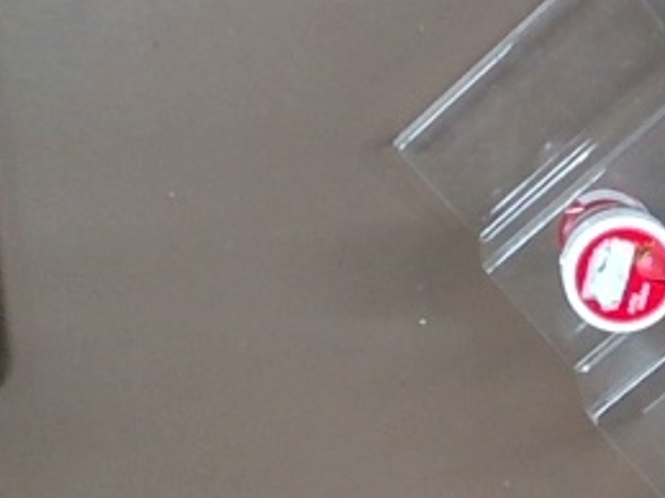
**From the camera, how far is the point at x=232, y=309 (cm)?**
Somewhere near 63.4 cm.

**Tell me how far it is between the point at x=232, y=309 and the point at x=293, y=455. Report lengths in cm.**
Approximately 10.2 cm.

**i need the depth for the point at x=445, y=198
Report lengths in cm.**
59.5 cm from the camera.

